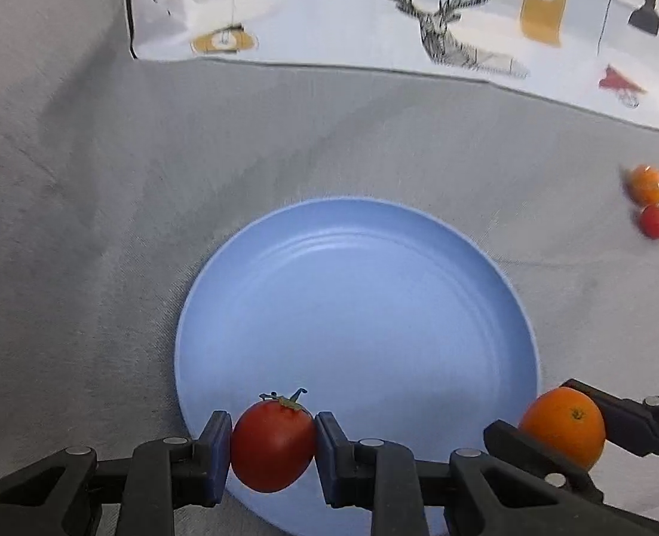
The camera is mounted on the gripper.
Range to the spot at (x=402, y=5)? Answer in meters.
I'd say 0.458 m.
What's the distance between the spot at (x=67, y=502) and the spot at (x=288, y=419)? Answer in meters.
That's roughly 0.078 m.
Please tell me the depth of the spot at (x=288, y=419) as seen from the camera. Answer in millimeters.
Close to 132 mm.
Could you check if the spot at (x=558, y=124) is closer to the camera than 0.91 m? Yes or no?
yes
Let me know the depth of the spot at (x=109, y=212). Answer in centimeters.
Depth: 26.8 cm.
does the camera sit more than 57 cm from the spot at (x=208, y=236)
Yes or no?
no
